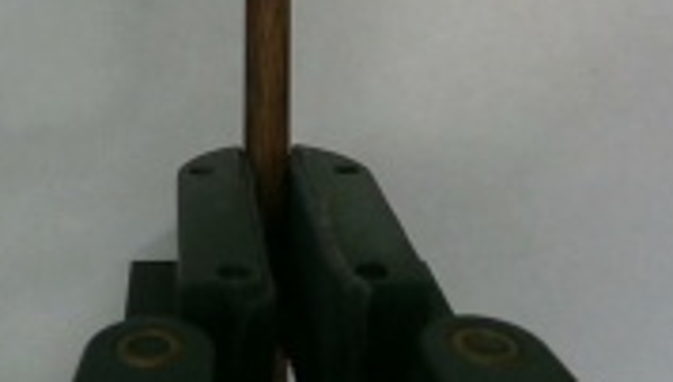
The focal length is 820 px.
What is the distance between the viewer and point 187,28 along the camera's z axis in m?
0.122

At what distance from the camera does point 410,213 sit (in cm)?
13.3

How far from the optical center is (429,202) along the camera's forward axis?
0.437ft

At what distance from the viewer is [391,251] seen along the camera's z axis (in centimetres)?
8.0

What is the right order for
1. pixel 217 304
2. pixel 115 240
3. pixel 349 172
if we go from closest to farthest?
pixel 217 304 < pixel 349 172 < pixel 115 240

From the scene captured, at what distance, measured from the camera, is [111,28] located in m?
0.120

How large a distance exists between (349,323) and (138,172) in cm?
5.9

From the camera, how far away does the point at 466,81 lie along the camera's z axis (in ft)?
0.436

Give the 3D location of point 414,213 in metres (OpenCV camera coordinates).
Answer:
(0.012, 0.003, 0.133)

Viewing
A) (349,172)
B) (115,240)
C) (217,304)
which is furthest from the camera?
(115,240)

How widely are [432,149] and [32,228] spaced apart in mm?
63

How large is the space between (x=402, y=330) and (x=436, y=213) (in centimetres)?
5.9

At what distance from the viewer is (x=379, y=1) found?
0.423ft

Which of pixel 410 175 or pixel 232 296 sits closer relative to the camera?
pixel 232 296

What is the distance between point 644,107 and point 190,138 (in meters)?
0.073

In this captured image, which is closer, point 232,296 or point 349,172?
point 232,296

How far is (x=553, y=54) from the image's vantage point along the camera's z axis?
136 millimetres

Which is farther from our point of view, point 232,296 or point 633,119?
point 633,119

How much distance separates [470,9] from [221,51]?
0.040 metres

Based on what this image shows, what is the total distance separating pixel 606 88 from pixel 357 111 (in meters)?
0.040

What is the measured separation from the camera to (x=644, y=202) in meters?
0.141

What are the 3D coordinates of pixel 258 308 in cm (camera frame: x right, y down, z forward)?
(-0.7, 1.0, 7.3)

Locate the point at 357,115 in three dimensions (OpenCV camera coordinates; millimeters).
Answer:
(3, -12, 130)
